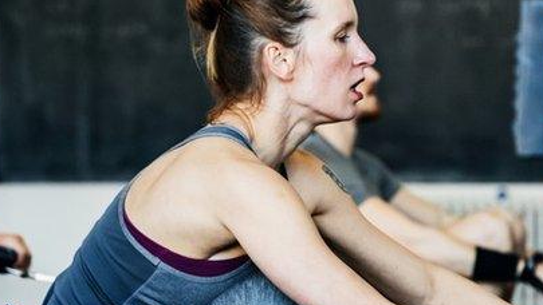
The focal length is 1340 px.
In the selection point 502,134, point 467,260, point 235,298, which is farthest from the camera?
point 502,134

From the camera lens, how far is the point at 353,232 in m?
2.09

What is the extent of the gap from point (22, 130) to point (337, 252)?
5.14 m

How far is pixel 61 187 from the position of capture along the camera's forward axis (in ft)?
23.1

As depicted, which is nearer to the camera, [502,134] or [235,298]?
[235,298]

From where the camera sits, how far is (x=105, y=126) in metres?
6.98

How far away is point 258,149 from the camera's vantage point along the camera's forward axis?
2.01 m

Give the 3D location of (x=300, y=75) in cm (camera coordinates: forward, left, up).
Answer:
(201, -4, 11)

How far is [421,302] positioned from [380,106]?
471cm

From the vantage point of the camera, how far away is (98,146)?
6981 mm

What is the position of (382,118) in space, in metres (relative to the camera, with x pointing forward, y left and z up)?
(6.77, -0.56, 0.17)

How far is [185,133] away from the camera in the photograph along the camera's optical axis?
6.93 meters

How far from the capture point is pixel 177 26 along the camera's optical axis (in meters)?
6.95

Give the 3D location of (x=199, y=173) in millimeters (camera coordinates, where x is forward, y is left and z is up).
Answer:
(1811, 98, -28)

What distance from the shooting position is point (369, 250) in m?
2.09

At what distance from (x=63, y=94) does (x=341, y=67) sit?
5.11 metres

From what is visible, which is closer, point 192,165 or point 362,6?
point 192,165

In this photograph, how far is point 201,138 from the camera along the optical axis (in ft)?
6.19

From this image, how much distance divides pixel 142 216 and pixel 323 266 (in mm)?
299

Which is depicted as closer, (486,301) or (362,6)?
(486,301)

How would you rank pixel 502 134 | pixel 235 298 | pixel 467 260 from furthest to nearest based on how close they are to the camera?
pixel 502 134, pixel 467 260, pixel 235 298

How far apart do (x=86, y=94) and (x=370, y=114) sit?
3189mm

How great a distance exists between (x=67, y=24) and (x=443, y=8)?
1.94 metres
